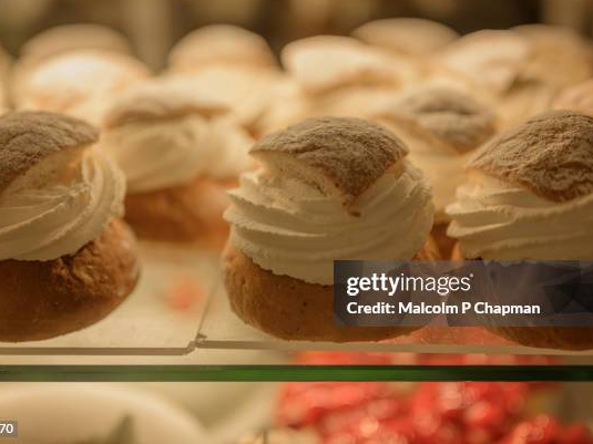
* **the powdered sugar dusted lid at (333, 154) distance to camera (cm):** 47.7
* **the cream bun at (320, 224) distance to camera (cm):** 47.9
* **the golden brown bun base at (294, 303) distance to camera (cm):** 48.0
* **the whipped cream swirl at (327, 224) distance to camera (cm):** 47.8
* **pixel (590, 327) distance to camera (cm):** 46.6
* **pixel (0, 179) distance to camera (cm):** 48.8
